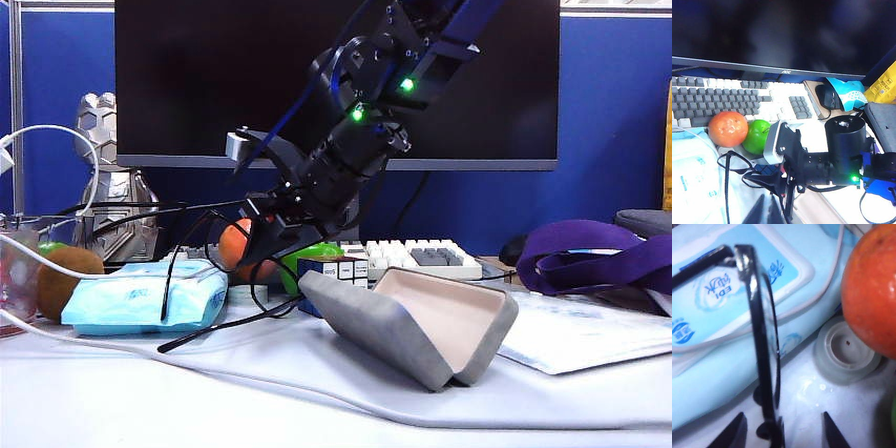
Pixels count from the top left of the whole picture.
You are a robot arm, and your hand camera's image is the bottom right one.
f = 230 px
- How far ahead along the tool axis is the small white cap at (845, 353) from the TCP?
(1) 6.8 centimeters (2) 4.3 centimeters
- (1) 6.8 centimeters
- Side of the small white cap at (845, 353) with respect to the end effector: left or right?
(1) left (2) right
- (2) right
